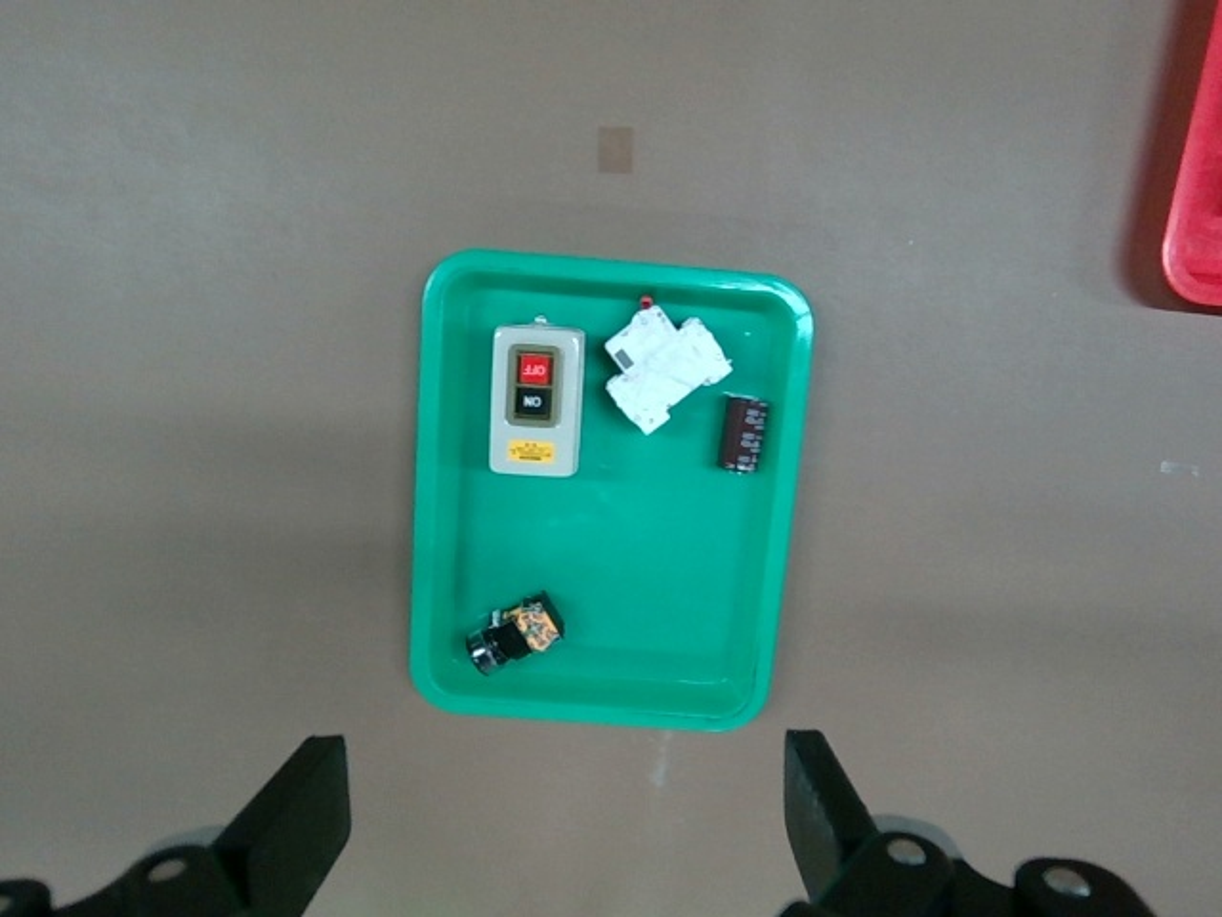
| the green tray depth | 55.3 cm. |
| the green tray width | 26.0 cm. |
